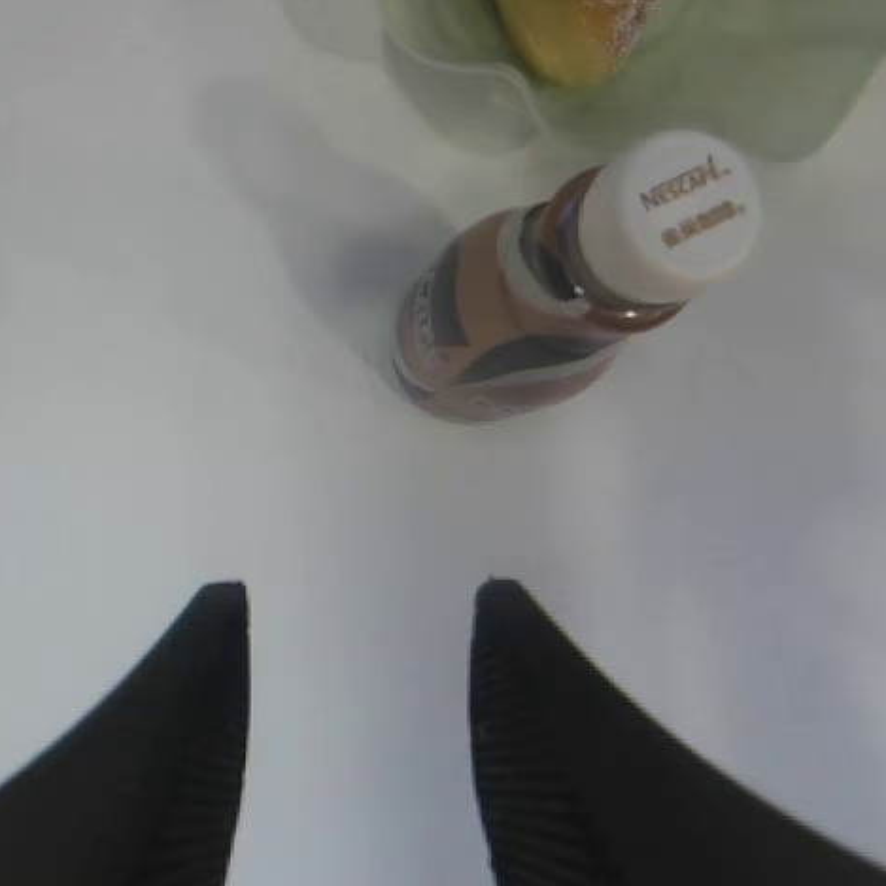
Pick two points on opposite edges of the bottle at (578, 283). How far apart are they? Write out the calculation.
Real size ~ 4.3 cm
Opposite edges: (539, 205), (614, 356)
Size in pixels = sqrt((614 - 539)**2 + (356 - 205)**2) = 169 px
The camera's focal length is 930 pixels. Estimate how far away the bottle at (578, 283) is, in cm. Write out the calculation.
Depth = focal length * real size / size in pixels = 930 * 4.3 / 169 = 23.7 cm
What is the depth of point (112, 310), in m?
0.33
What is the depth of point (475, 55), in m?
0.34
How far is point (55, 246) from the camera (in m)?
0.33
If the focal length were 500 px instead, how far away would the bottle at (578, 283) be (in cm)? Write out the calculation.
Depth = focal length * real size / size in pixels = 500 * 4.3 / 169 = 12.7 cm
